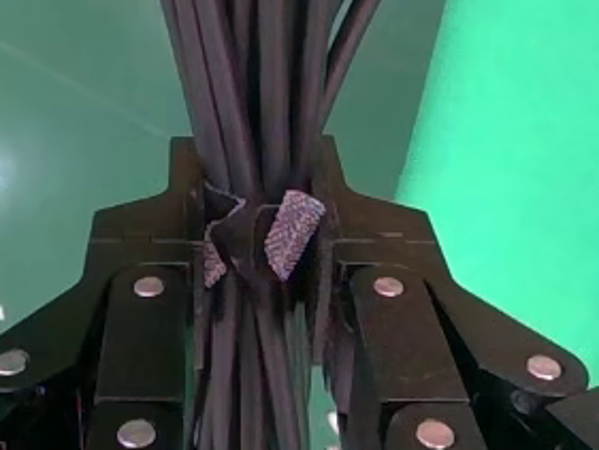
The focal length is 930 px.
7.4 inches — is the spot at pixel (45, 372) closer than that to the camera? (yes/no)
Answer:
yes
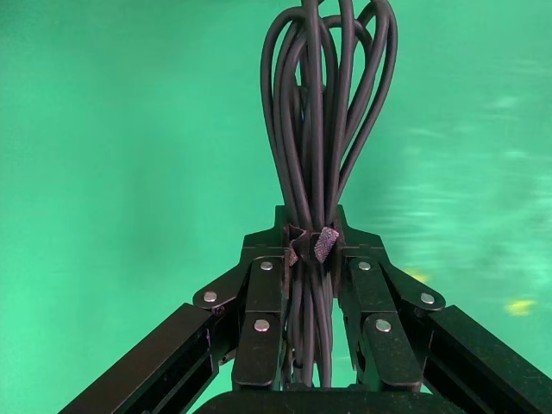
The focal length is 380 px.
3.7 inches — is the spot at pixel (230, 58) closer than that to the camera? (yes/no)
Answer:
no
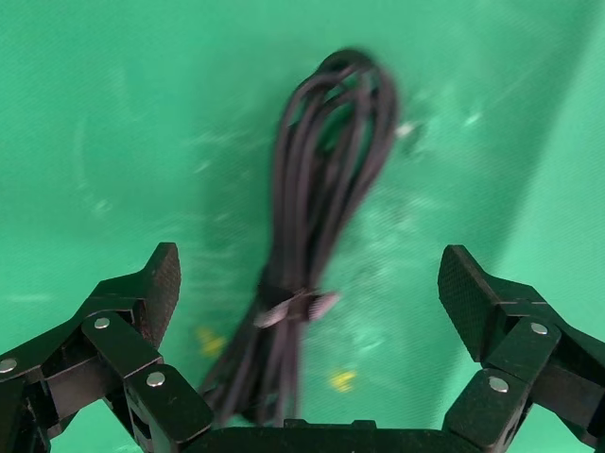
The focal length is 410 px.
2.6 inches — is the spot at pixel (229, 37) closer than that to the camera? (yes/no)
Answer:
no
